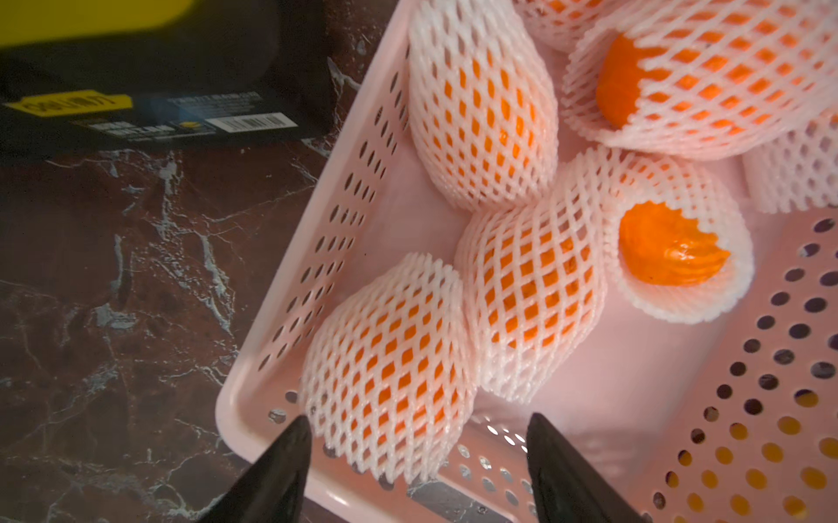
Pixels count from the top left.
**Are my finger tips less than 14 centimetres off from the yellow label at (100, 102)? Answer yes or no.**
no

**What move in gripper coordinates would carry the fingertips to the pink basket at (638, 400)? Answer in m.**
right: 0.149, down: 0.079 and forward: 0.073

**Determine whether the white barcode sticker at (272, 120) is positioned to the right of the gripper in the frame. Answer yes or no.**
no

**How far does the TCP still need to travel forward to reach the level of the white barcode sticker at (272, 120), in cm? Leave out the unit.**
11.0

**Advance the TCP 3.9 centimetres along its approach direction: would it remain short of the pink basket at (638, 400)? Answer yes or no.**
yes

